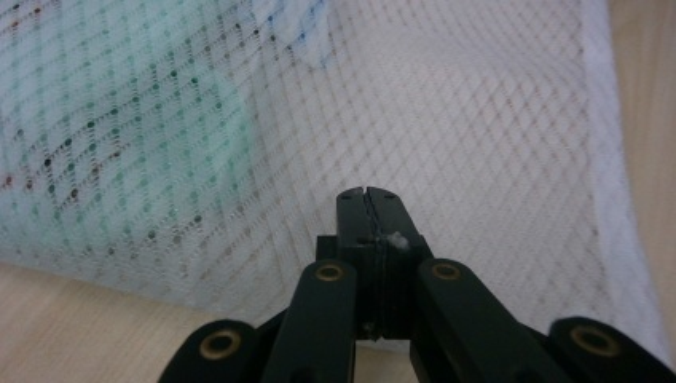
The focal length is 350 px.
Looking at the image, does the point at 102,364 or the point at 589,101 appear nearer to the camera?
the point at 102,364

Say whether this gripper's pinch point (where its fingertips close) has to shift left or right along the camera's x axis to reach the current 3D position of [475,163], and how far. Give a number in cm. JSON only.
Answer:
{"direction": "right", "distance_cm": 4.3}

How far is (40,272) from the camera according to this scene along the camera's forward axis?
11.2cm

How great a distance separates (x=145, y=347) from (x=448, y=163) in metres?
0.120

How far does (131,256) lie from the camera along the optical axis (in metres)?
0.115

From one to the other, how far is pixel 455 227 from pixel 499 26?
100 mm

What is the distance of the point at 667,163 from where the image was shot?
13.6 cm

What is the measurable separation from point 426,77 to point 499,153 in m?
0.044

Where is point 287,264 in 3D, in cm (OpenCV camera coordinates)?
(-1.7, 2.4, 11.6)

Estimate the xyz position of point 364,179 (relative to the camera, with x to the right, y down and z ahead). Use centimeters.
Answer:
(1.0, -0.5, 13.0)

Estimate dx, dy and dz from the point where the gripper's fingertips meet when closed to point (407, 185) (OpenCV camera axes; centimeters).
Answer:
(1.6, -1.0, 1.5)

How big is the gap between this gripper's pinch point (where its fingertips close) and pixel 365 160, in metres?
0.027

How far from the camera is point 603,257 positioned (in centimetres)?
12.2

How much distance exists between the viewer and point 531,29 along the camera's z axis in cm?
15.7

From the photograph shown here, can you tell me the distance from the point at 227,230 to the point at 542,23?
16.6 centimetres

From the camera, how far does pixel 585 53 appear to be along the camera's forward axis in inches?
6.08

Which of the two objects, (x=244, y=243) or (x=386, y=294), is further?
(x=244, y=243)

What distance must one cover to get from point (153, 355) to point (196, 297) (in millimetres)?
20

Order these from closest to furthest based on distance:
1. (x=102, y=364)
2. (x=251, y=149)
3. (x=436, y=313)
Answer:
(x=436, y=313) → (x=102, y=364) → (x=251, y=149)

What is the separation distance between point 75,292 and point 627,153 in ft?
0.681

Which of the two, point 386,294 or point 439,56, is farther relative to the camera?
point 439,56

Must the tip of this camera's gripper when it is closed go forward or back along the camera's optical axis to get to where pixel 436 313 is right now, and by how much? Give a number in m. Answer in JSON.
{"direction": "back", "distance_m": 0.052}

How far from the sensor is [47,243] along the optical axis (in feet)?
0.375

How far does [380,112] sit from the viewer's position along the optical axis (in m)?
0.140

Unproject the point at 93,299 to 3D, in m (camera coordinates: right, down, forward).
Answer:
(-0.079, 0.034, 0.110)

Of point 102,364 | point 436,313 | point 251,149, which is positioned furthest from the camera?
point 251,149

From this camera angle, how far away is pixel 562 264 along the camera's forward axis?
0.393ft
